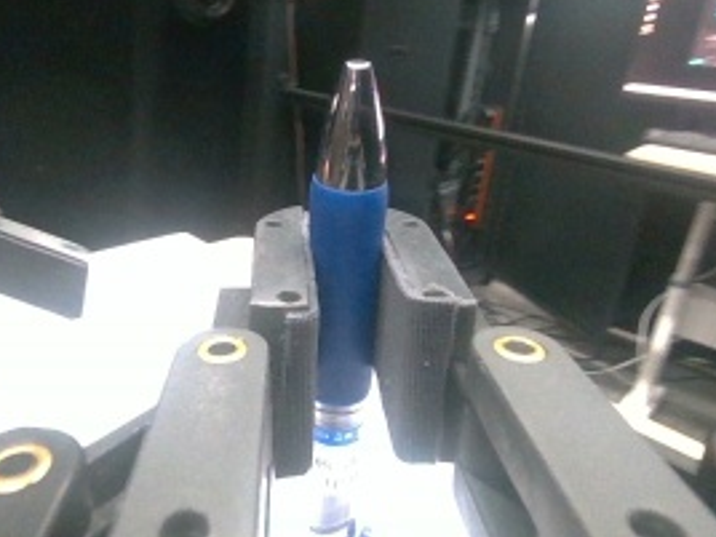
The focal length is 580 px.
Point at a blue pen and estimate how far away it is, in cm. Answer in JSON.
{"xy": [348, 185], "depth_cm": 8.6}
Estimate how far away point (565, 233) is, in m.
1.800
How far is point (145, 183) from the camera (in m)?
1.357
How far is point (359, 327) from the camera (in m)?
0.093
